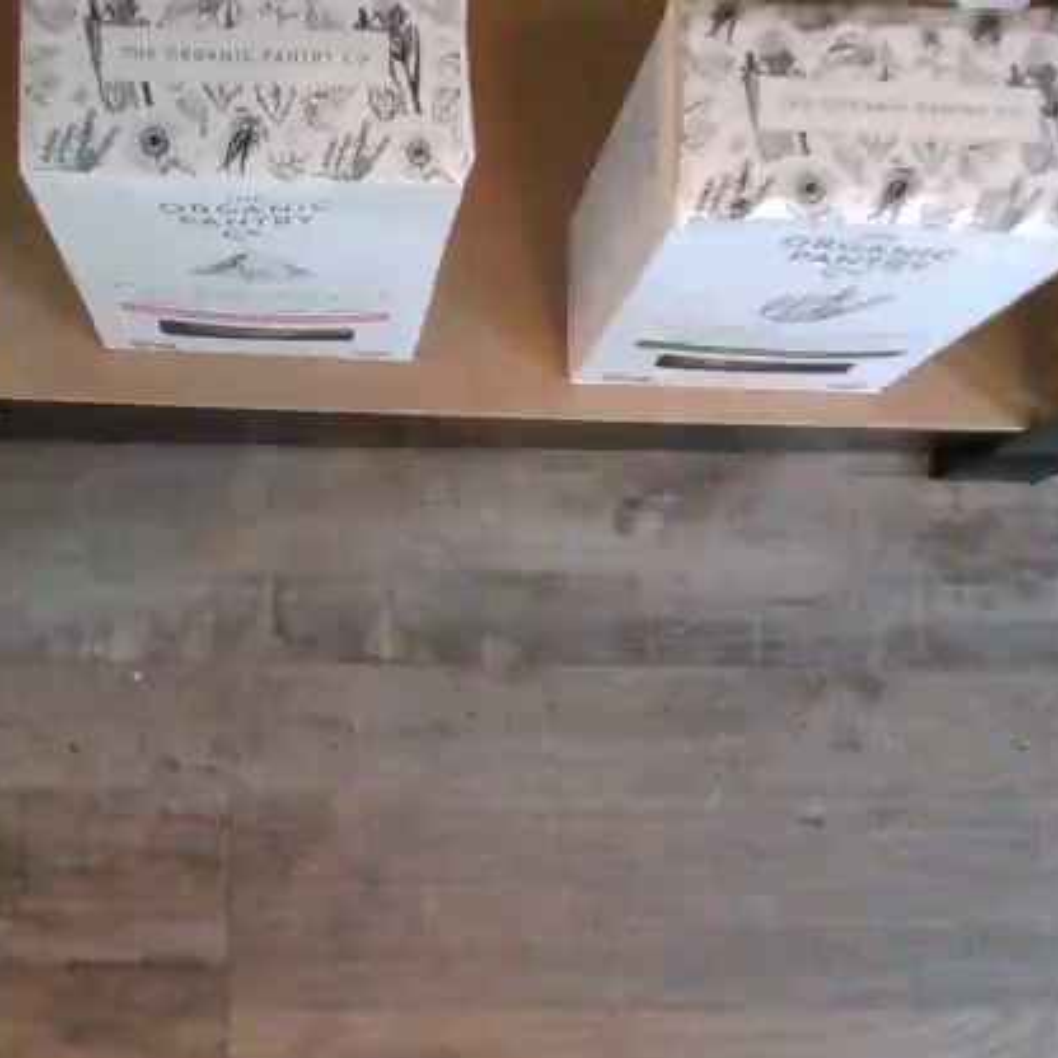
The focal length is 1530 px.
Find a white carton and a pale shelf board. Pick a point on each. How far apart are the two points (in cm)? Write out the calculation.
White carton: pixel (245, 166), depth ≈ 41.3 cm
Pale shelf board: pixel (555, 62), depth ≈ 60.9 cm
Gap in the image plane ≈ 14.8 cm
Depth gap = 60.9 - 41.3 = 19.6 cm
Straight-line distance = √(gap in the image plane² + depth gap²) = √(14.8² + 19.6²) = 24.6 cm
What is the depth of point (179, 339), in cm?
56.7
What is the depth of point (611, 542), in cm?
66.3
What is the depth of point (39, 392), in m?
0.588
